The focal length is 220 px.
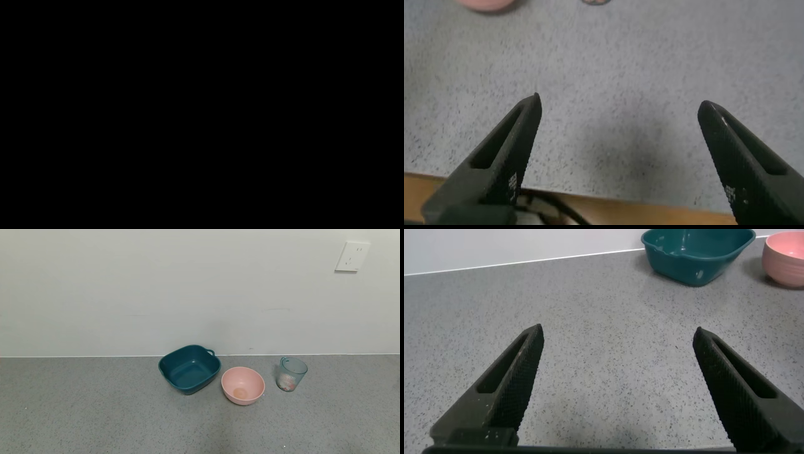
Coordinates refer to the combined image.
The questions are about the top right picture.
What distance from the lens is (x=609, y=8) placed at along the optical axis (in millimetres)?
408

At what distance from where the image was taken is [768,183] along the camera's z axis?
2.85 inches

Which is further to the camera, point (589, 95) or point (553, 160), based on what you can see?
point (589, 95)

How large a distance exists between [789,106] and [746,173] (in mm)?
358

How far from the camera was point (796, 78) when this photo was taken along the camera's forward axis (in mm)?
364

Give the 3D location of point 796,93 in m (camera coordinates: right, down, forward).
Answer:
(0.314, -0.030, 0.352)

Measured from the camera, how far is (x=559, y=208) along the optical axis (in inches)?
10.59

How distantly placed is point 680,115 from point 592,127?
13.4 centimetres

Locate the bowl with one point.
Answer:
(487,0)

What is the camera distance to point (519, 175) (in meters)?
0.091

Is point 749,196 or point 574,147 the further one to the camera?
point 574,147

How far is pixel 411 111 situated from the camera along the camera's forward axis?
309mm

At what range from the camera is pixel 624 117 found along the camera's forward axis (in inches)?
12.62

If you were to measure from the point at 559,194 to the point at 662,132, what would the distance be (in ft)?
0.545

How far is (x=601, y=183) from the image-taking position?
282mm

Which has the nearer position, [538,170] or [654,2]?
[538,170]

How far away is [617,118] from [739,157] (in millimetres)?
236

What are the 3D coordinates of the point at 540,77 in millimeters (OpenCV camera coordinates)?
(-99, -56, 342)
